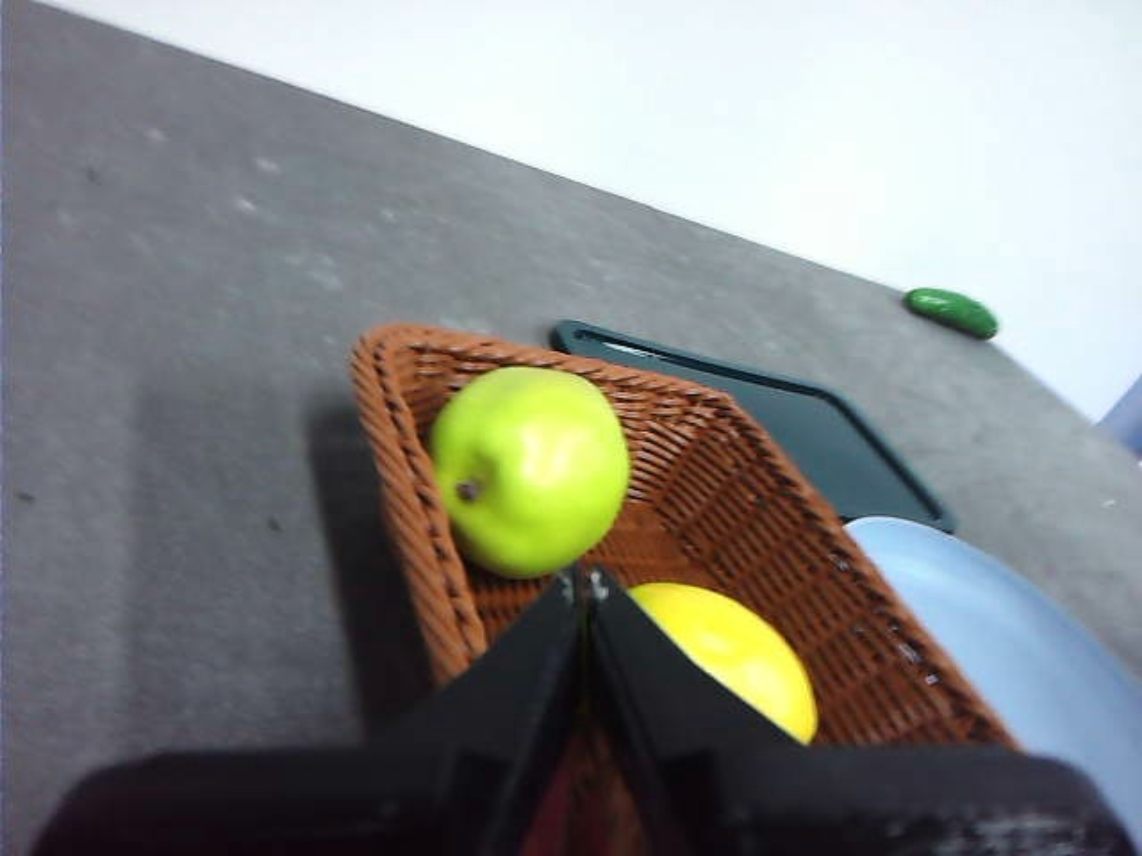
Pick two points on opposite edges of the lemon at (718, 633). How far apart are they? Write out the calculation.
Actual size ≈ 6.2 cm
Edge pixels: (653, 583), (816, 708)
Size in pixels = sqrt((816 - 653)^2 + (708 - 583)^2) = 205 px
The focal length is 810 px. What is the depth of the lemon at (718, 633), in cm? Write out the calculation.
Depth = focal length * actual size / size in pixels = 810 * 6.2 / 205 = 24.5 cm
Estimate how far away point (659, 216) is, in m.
0.873
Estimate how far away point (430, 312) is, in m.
0.469
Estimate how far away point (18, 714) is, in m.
0.200
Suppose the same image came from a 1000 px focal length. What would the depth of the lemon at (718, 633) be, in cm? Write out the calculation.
Depth = focal length * actual size / size in pixels = 1000 * 6.2 / 205 = 30.2 cm
